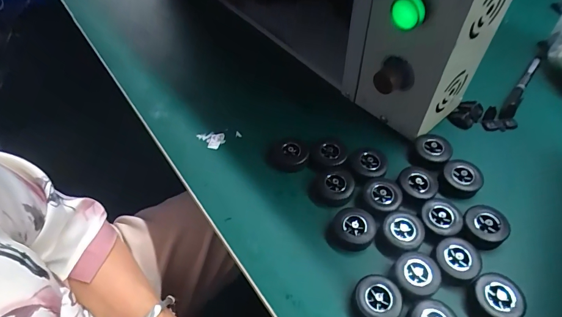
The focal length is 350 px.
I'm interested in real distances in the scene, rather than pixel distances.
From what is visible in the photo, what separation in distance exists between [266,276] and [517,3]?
0.329 meters

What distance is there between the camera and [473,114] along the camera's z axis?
0.396m

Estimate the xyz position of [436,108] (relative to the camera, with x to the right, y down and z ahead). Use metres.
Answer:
(0.160, -0.051, 0.361)

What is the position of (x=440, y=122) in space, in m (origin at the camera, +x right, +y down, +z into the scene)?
(0.182, -0.042, 0.400)

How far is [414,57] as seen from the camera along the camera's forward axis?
332mm

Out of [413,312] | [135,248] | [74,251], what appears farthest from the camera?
[135,248]

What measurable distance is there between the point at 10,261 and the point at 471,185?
39.9 centimetres

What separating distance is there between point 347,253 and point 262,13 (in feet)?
1.132

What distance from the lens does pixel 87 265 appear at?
37.1 centimetres

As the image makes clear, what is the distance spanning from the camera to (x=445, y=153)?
359 mm

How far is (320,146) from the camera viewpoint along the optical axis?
36.9cm

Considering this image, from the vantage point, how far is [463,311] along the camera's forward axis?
287 millimetres

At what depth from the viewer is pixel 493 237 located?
0.995ft

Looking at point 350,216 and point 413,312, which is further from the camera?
point 350,216

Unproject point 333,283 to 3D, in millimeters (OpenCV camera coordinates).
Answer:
(45, 106, 297)

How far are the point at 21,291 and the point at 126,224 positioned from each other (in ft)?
0.670

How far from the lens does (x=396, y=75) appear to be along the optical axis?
330mm

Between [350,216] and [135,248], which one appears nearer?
[350,216]

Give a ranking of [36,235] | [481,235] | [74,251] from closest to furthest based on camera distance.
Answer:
1. [481,235]
2. [36,235]
3. [74,251]

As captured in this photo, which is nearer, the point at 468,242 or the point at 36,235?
the point at 468,242

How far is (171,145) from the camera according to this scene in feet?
1.273

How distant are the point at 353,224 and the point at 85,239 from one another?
0.984 ft

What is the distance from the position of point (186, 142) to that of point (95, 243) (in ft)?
0.498
